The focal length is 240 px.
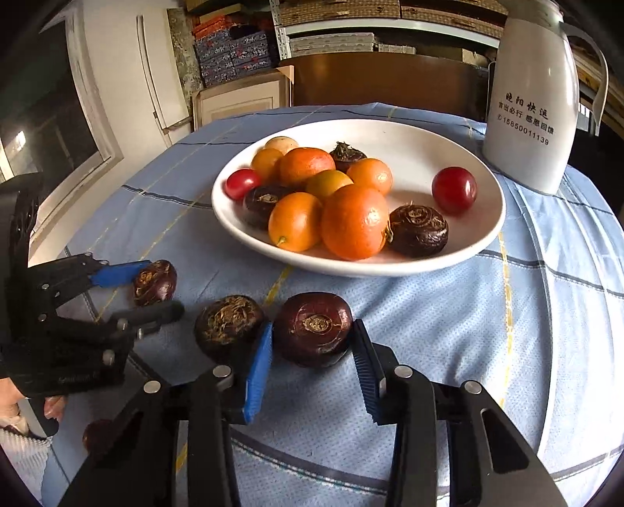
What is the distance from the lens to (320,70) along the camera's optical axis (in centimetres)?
82.4

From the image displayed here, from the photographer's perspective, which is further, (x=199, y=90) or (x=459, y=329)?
(x=199, y=90)

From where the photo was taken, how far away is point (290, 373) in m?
0.119

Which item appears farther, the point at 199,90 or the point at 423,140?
the point at 199,90

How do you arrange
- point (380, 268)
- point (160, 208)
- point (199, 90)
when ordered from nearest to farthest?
point (380, 268) → point (160, 208) → point (199, 90)

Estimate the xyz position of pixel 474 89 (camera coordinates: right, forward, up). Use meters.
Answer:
(0.667, 0.619, 0.729)

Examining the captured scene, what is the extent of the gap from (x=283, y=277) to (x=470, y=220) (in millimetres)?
147

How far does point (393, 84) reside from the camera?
76.7cm

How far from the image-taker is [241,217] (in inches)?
6.85

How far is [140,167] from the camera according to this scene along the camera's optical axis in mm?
982

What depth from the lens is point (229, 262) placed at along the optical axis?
0.178 meters

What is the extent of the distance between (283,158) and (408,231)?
0.120m

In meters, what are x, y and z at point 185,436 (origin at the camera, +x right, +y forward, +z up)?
(-0.072, 0.095, -0.096)

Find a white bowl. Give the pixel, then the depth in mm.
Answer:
(448, 155), 216 mm

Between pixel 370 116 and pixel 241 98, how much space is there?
3.145ft

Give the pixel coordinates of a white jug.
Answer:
[530,117]

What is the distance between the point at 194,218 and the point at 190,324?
0.417ft

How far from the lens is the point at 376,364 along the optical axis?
0.079 metres

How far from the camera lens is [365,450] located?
0.088 meters
